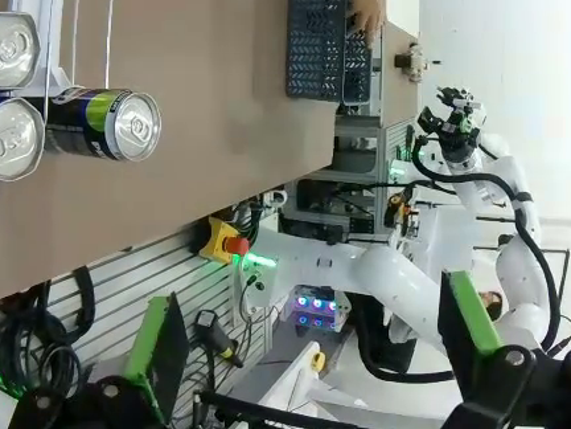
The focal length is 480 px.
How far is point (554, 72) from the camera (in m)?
4.11
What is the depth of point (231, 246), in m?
0.94
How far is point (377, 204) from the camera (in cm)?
288.9
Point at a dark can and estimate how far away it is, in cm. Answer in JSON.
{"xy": [98, 123], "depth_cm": 34.4}
